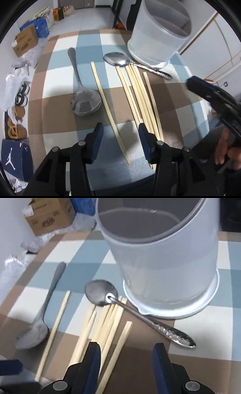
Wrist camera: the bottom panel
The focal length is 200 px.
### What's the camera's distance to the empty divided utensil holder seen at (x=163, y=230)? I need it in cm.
13.3 centimetres

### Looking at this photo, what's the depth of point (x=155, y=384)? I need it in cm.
16.4 centimetres

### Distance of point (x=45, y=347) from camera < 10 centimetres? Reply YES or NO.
NO

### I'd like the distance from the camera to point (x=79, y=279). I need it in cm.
28.7 centimetres

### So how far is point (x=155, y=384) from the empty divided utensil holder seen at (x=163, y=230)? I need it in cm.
13.2 centimetres

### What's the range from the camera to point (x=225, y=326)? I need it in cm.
17.9 centimetres

